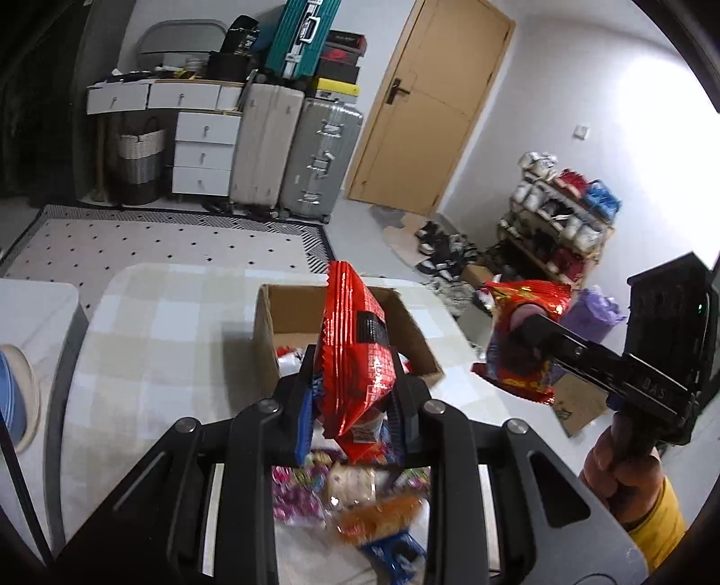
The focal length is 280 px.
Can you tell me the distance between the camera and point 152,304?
0.380 metres

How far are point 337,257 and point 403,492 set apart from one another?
1.312 m

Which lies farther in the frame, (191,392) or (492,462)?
(191,392)

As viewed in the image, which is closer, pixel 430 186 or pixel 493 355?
pixel 493 355

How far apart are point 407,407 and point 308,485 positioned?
0.848 ft

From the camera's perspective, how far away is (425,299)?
2.119 feet

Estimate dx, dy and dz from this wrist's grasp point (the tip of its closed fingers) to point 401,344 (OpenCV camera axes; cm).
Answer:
(7.5, 5.8, 27.4)

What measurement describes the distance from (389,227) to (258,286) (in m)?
1.701

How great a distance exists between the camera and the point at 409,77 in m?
1.674

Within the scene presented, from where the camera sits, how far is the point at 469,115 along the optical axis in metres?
2.002

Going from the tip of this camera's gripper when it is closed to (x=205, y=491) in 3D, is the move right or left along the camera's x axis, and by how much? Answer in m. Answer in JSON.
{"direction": "left", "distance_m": 0.039}

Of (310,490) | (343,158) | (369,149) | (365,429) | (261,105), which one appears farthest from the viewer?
(369,149)

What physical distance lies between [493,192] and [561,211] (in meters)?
0.829

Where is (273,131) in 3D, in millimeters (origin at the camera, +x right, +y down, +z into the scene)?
(-419, -817, 1307)

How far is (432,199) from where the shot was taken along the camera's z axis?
2.540m

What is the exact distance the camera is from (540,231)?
149.7 cm

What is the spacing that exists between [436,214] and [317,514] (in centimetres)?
275.3

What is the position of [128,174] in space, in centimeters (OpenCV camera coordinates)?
(-132.5, -64.3, 116.2)

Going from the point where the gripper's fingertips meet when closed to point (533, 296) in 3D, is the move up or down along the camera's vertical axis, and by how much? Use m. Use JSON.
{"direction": "up", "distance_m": 0.025}

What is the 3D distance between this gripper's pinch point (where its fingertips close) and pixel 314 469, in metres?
0.229

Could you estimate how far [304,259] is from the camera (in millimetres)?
1394

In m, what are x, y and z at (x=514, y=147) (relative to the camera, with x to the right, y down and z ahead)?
(1.351, -1.118, 1.813)

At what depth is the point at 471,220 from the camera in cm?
229.5

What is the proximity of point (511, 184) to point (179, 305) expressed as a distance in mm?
2320

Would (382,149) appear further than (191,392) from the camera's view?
Yes

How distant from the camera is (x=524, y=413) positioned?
3.550ft

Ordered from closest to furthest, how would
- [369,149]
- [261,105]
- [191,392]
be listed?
[191,392] → [261,105] → [369,149]
